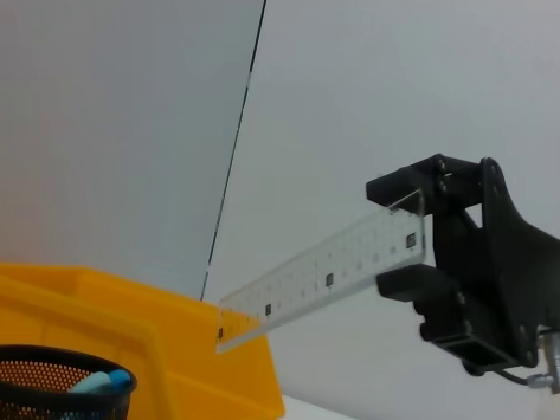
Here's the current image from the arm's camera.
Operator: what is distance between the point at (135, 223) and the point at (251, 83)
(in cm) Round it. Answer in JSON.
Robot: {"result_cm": 26}
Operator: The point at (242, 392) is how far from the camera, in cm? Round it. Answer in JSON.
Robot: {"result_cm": 54}
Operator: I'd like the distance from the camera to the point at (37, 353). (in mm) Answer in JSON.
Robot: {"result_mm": 380}
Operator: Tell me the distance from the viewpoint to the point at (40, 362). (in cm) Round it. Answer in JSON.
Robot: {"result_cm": 38}
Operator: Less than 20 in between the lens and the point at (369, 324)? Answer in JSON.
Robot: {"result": false}
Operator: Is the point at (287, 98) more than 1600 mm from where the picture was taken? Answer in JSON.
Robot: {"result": false}
